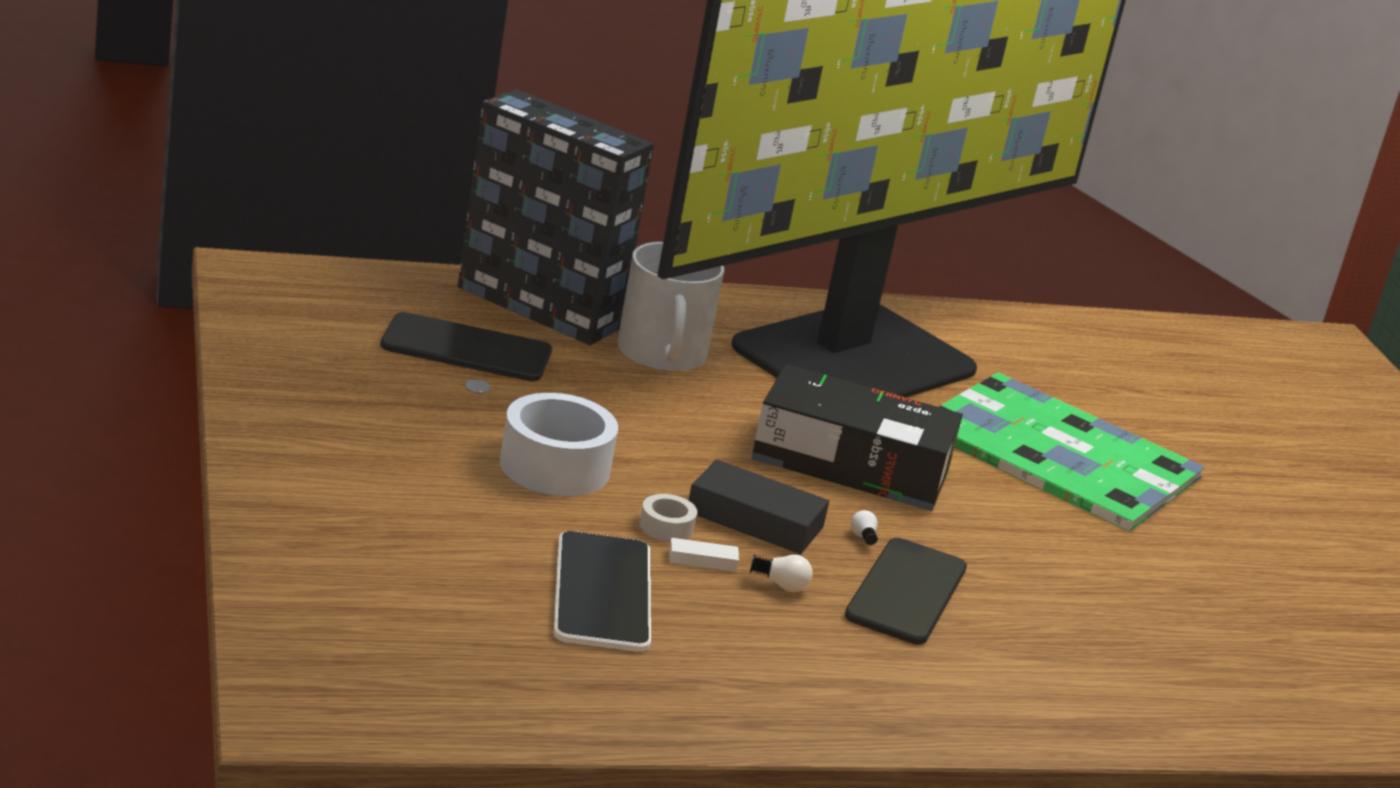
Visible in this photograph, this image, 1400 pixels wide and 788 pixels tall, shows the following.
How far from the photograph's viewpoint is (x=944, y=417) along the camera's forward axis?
2.140m

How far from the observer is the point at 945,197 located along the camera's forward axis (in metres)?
2.332

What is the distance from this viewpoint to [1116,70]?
5.108 metres

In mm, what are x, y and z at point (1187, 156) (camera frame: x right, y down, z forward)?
(1046, -509, 4973)

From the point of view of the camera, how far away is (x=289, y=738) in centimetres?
165.3

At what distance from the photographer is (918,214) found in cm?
231.4

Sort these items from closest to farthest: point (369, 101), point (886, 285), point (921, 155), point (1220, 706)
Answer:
1. point (1220, 706)
2. point (921, 155)
3. point (369, 101)
4. point (886, 285)

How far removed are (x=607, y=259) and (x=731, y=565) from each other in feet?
1.363

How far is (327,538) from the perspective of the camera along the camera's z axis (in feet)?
6.211

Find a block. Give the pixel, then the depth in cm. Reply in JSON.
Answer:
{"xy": [703, 554], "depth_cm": 195.0}

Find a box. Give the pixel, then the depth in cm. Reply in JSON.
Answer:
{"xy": [553, 215], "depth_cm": 225.4}

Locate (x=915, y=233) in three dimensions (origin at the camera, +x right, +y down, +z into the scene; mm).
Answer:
(451, -336, 4857)

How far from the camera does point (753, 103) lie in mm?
2064

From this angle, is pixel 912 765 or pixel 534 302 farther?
pixel 534 302

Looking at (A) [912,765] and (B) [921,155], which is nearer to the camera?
(A) [912,765]

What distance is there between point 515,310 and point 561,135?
198 mm

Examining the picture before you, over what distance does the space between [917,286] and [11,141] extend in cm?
178.9

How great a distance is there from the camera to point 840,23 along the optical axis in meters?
2.096

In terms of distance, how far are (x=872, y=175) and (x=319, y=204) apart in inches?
74.83
